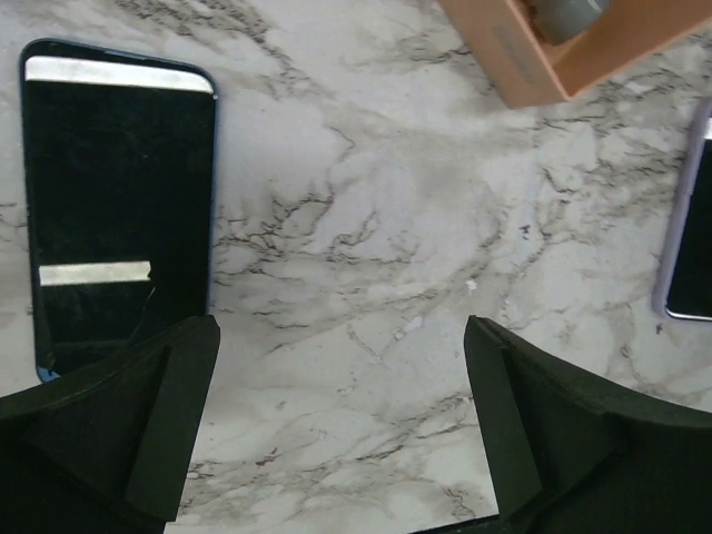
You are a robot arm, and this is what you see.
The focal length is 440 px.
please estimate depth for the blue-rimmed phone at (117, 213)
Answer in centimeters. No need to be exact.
18 centimeters
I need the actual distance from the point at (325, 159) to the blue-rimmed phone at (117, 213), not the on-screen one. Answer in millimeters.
95 millimeters
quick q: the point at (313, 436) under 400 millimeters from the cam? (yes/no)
yes
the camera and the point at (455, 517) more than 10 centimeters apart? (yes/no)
yes
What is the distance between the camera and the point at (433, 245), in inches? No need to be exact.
10 inches
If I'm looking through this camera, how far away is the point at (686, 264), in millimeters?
295 millimeters
